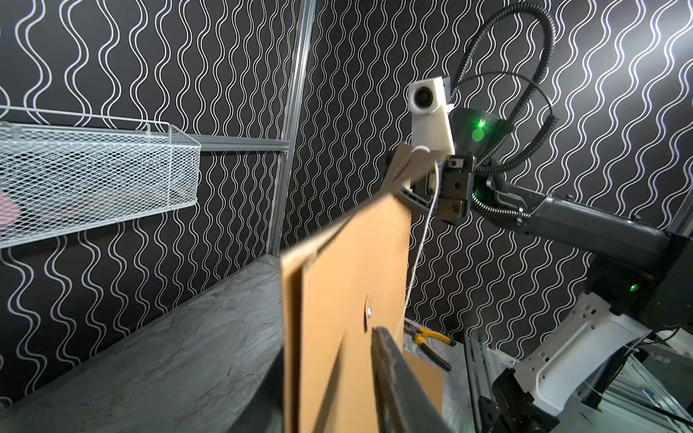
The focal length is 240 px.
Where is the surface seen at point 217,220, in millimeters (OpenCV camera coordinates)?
(-360, 41, 702)

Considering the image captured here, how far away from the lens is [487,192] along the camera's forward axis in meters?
0.30

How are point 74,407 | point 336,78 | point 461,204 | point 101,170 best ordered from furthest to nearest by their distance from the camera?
point 336,78 → point 74,407 → point 101,170 → point 461,204

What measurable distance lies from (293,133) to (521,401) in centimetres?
87.4

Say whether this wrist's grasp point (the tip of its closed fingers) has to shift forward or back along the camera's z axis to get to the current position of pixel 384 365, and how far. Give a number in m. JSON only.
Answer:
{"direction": "back", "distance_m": 0.022}

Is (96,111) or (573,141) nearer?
(96,111)

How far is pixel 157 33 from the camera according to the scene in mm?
448

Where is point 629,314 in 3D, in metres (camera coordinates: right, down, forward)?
(0.405, 0.145, 0.340)

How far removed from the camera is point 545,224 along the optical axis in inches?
12.64

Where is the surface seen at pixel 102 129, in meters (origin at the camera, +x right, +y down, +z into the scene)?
(-0.390, -0.115, 0.394)

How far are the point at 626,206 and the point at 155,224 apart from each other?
1.07 m

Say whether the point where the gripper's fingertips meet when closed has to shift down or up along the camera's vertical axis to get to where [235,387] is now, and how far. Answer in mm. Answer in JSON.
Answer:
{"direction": "down", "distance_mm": 280}

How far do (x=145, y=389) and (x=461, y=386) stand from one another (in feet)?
2.18

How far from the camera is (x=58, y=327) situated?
1.392 feet

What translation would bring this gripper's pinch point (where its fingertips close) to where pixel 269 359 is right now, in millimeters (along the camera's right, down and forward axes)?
(-161, 270, 442)

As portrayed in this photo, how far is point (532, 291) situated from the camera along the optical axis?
0.66 meters

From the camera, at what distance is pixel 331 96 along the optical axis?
0.81 meters

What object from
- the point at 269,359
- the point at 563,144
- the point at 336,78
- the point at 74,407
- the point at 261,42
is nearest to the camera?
the point at 74,407

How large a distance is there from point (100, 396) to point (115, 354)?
0.08 m

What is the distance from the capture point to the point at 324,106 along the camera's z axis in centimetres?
82.2

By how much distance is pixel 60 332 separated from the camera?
429 mm

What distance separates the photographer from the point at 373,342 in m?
0.09

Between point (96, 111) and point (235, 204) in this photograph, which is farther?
point (235, 204)

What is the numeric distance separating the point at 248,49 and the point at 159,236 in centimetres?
49.2

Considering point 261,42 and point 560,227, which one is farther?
point 261,42

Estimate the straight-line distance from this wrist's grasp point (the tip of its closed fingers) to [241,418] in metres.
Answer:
0.04

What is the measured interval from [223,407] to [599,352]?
617mm
